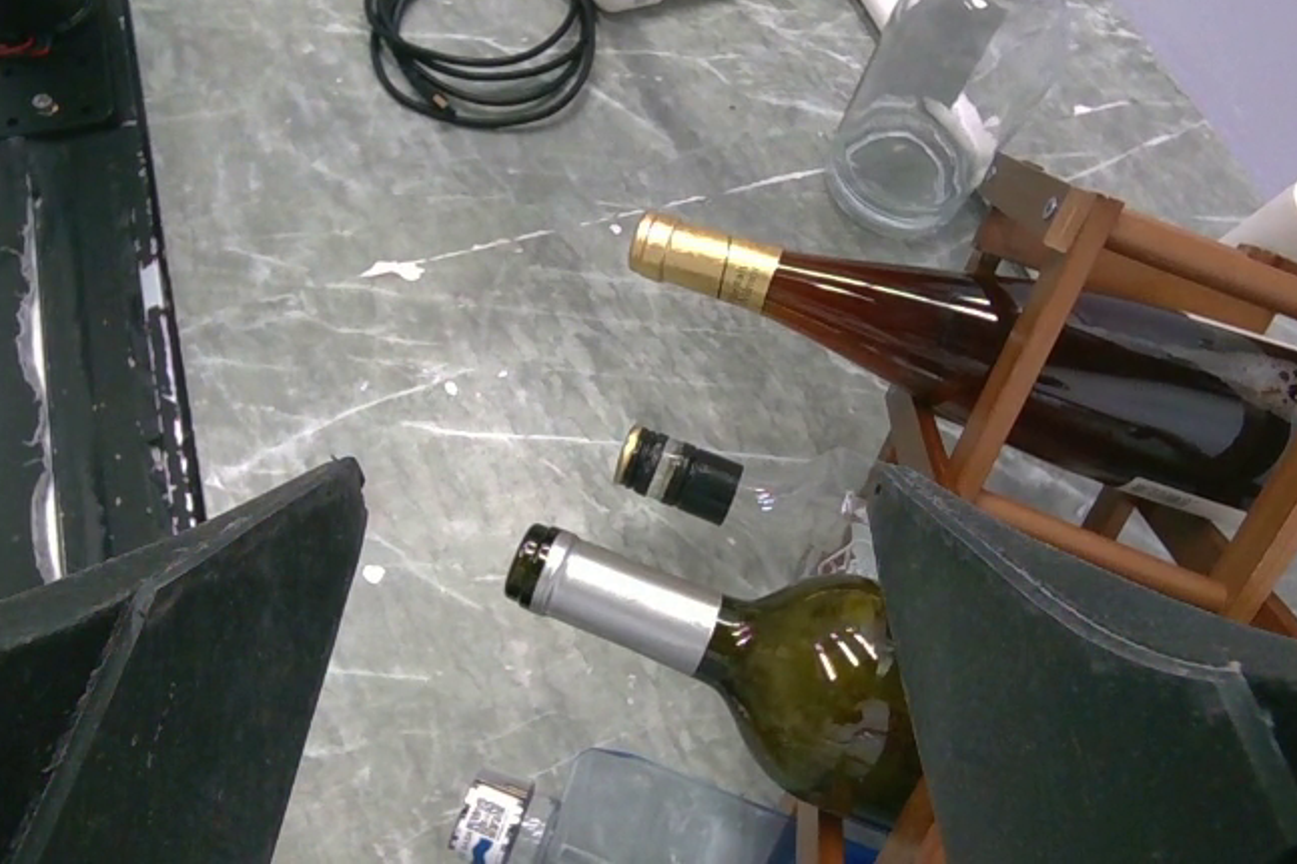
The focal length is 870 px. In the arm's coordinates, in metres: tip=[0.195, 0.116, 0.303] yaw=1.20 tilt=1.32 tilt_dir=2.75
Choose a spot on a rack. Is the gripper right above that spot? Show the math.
Rack: at (1233, 283)
Going straight down, the gripper lands at: (580, 634)
Error right in the image ≈ 0.204 m
Error up in the image ≈ 0.102 m
Image right, in the arm's axes = (cos(yaw), sin(yaw)) = (cos(1.20), sin(1.20)) = (0.362, 0.932)
Image up, in the arm's axes = (-sin(yaw), cos(yaw)) = (-0.932, 0.362)
Move = error right × image right + error up × image up = 0.204 × (0.362, 0.932) + 0.102 × (-0.932, 0.362) = (-0.021, 0.227) m
Goal = tip + move = (0.195, 0.116) + (-0.021, 0.227) = (0.174, 0.343) m
Length of the move = √((-0.021)² + 0.227²) = 0.228 m
Lined up (within 0.02 m)? 0.228 ≥ 0.02, so no
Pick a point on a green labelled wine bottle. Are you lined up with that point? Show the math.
Green labelled wine bottle: at (790, 652)
Going straight down, the gripper lands at: (580, 634)
Error right in the image ≈ 0.066 m
Error up in the image ≈ -0.005 m
Image right, in the arm's axes = (cos(yaw), sin(yaw)) = (cos(1.20), sin(1.20)) = (0.362, 0.932)
Image up, in the arm's axes = (-sin(yaw), cos(yaw)) = (-0.932, 0.362)
Move = error right × image right + error up × image up = 0.066 × (0.362, 0.932) + (-0.005) × (-0.932, 0.362) = (0.029, 0.060) m
Goal = tip + move = (0.195, 0.116) + (0.029, 0.060) = (0.224, 0.176) m
Length of the move = √(0.029² + 0.060²) = 0.067 m
Lined up (within 0.02 m)? 0.067 ≥ 0.02, so no
